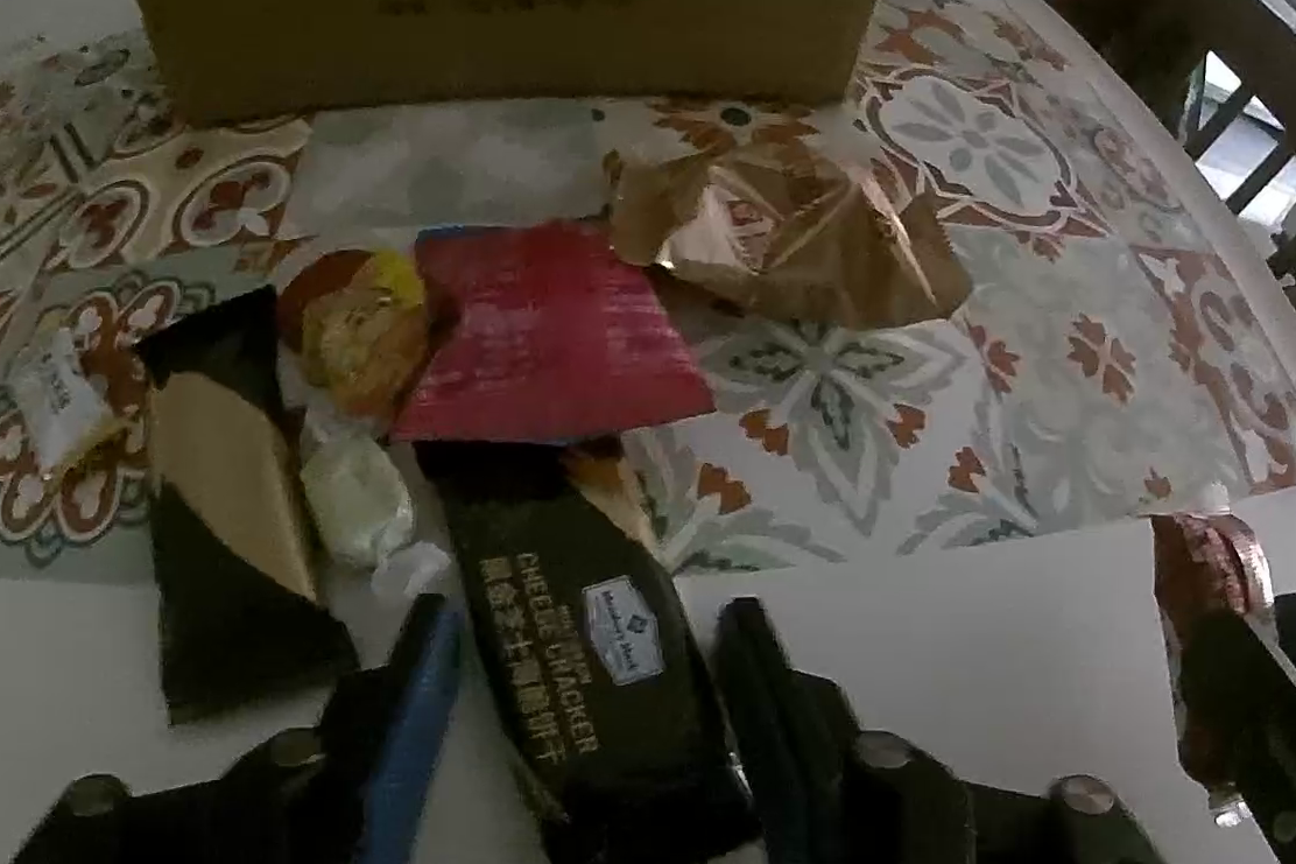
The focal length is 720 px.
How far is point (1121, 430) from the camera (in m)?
0.15
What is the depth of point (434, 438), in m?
0.12
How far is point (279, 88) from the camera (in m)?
0.20
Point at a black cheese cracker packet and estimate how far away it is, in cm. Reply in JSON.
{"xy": [605, 697], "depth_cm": 10.8}
